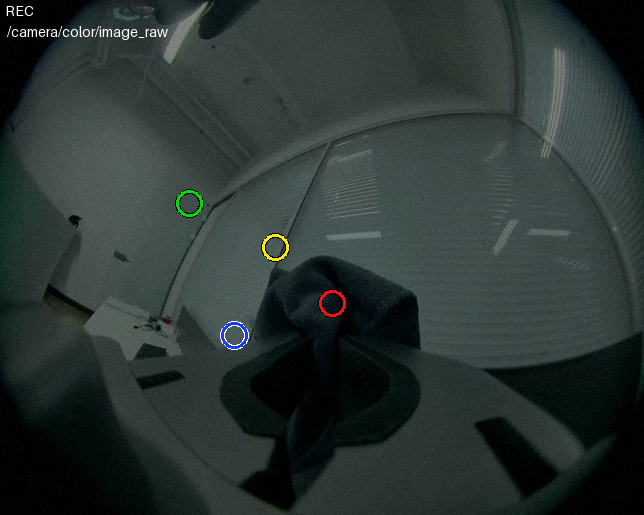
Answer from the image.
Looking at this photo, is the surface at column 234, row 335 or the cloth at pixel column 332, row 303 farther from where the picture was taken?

The surface at column 234, row 335

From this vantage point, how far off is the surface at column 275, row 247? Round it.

Approximately 66 cm

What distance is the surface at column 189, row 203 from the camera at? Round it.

Approximately 198 cm

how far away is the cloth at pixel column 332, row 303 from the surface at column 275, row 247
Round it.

Approximately 60 cm

